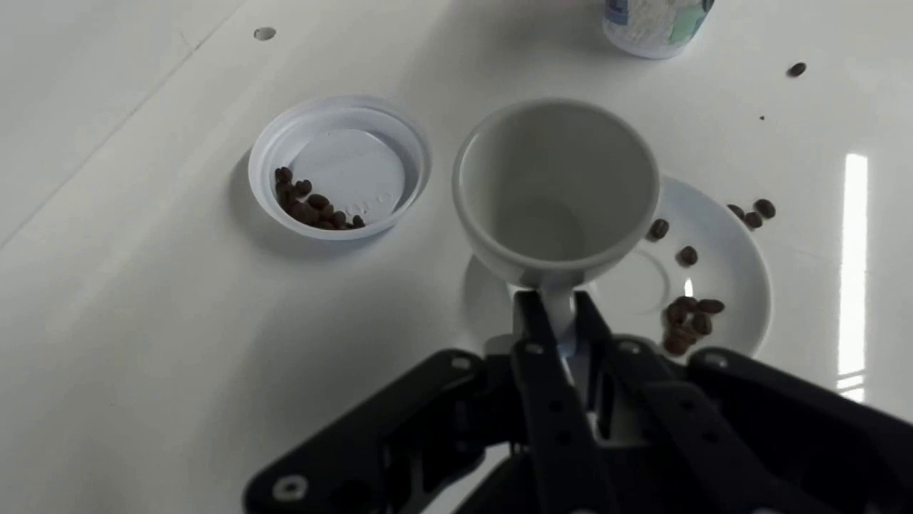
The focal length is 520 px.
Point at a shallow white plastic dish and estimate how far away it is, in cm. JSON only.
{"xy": [350, 145], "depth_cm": 29.4}
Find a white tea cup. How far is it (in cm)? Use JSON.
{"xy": [556, 175], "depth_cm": 19.1}
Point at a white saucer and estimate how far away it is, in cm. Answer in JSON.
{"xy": [648, 280], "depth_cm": 25.0}
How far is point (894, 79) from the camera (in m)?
0.330
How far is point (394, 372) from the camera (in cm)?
23.2
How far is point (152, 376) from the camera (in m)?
0.230
